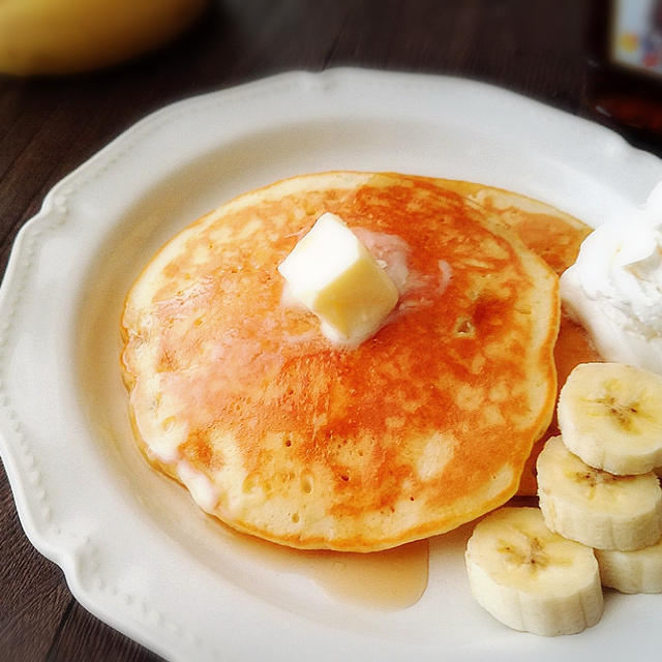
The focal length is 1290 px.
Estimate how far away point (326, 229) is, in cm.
33.4
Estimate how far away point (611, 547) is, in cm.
29.7
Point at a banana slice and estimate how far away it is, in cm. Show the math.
Position in the image: (533, 574)
Opposite edges: (474, 531), (597, 621)
Span in the image = sqrt((597 - 474)**2 + (621 - 531)**2) = 152 px
True span ~ 3.5 cm
Distance from the camera = focal length * true span / span in the image = 1290 * 3.5 / 152 = 29.7 cm
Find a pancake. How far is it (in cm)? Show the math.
Position in the image: (330, 399)
Opposite edges: (125, 381), (550, 353)
Span in the image = sqrt((550 - 125)**2 + (381 - 353)**2) = 426 px
True span ~ 11.0 cm
Distance from the camera = focal length * true span / span in the image = 1290 * 11.0 / 426 = 33.3 cm
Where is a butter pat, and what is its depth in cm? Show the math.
Position in the image: (339, 281)
Opposite edges: (308, 232), (372, 334)
Span in the image = sqrt((372 - 308)**2 + (334 - 232)**2) = 120 px
True span ~ 3.1 cm
Distance from the camera = focal length * true span / span in the image = 1290 * 3.1 / 120 = 33.3 cm
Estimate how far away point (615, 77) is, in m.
0.42
